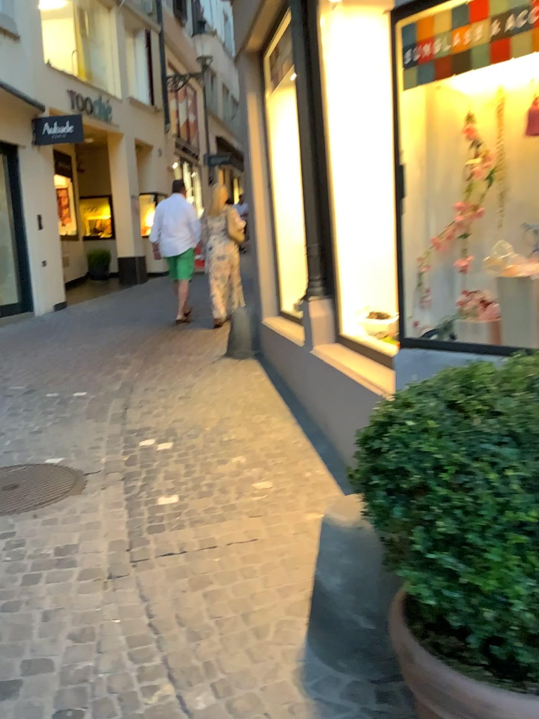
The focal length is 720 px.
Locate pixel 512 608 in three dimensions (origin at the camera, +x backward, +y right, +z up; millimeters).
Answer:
(-1167, 388, -397)

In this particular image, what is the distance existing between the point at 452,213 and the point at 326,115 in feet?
7.59

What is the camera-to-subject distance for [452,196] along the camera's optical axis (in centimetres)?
214

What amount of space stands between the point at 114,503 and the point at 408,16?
97.9 inches

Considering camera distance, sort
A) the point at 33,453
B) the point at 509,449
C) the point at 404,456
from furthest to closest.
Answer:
the point at 33,453
the point at 404,456
the point at 509,449

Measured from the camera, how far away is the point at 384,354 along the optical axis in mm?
3607

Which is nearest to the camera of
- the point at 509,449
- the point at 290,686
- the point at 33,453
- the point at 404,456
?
the point at 509,449

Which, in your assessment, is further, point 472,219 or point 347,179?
point 347,179

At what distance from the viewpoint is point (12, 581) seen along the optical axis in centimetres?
274

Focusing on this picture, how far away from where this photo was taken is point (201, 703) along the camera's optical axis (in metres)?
2.03

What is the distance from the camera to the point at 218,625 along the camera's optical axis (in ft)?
7.89

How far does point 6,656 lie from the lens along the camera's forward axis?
2280 mm

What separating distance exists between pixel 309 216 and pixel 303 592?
2.48m

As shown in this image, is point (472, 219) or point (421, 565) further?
point (472, 219)

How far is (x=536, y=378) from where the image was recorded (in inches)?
58.0

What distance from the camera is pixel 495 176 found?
2010 millimetres

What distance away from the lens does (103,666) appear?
222cm

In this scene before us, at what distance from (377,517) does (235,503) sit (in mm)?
2097

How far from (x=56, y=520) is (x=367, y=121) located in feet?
9.20

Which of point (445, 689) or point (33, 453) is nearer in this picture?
point (445, 689)

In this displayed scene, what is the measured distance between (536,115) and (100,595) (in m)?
2.13

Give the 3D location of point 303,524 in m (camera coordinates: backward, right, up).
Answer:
(-3.13, 0.15, -0.71)

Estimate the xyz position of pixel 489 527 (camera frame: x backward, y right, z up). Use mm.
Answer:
(-1185, 357, -273)
